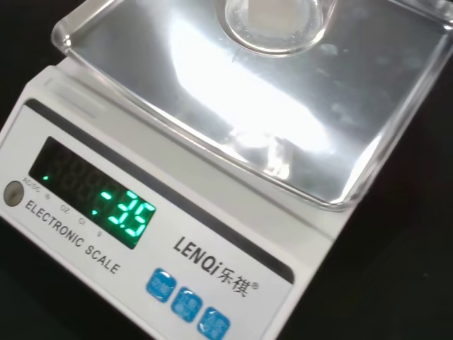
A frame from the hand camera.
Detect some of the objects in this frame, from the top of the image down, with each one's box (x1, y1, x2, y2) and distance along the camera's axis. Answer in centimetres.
- white electronic scale: [0, 0, 453, 340], 22.7 cm
- clear glass dish: [217, 0, 336, 55], 25.3 cm

